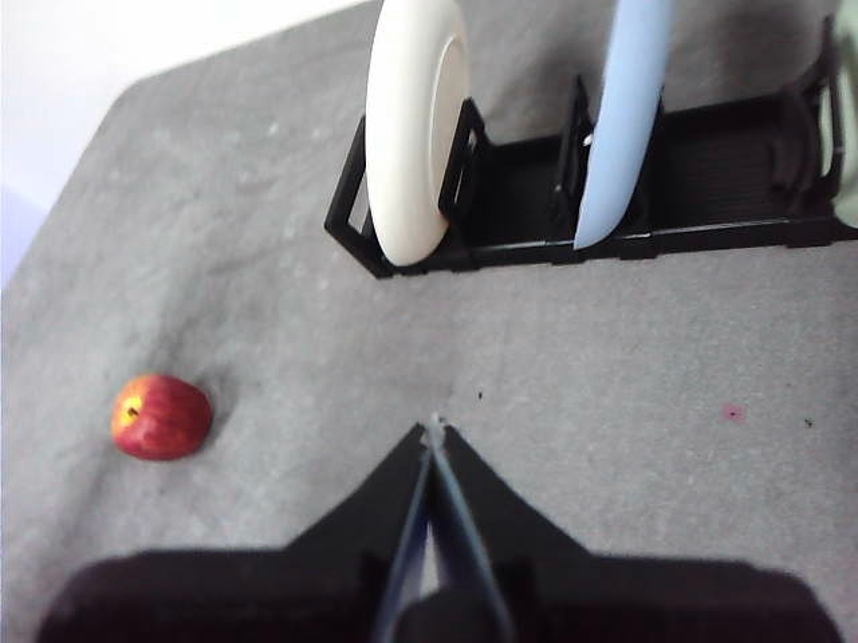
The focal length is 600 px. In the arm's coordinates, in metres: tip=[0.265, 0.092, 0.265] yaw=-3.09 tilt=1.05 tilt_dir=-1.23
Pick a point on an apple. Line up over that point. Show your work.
Apple: pixel (161, 417)
Spot straight below the gripper: (645, 618)
Gap right in the image ≈ -0.339 m
Gap up in the image ≈ 0.160 m
Image right, in the arm's axes = (cos(yaw), sin(yaw)) = (cos(-3.09), sin(-3.09)) = (-0.999, -0.052)
Image up, in the arm's axes = (-sin(yaw), cos(yaw)) = (0.052, -0.999)
Move = gap right × image right + gap up × image up = -0.339 × (-0.999, -0.052) + 0.160 × (0.052, -0.999) = (0.347, -0.142) m
Target = tip + move = (0.265, 0.092) + (0.347, -0.142) = (0.612, -0.050) m
Length of the move = √(0.347² + (-0.142)²) = 0.375 m
Lined up before moving (within 0.02 m)? 0.375 ≥ 0.02, so no
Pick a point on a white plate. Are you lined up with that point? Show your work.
White plate: pixel (417, 126)
Spot straight below the gripper: (645, 618)
Gap right in the image ≈ -0.057 m
Gap up in the image ≈ 0.246 m
Image right, in the arm's axes = (cos(yaw), sin(yaw)) = (cos(-3.09), sin(-3.09)) = (-0.999, -0.052)
Image up, in the arm's axes = (-sin(yaw), cos(yaw)) = (0.052, -0.999)
Move = gap right × image right + gap up × image up = -0.057 × (-0.999, -0.052) + 0.246 × (0.052, -0.999) = (0.070, -0.243) m
Target = tip + move = (0.265, 0.092) + (0.070, -0.243) = (0.335, -0.151) m
Length of the move = √(0.070² + (-0.243)²) = 0.253 m
Lined up (within 0.02 m)? 0.253 ≥ 0.02, so no
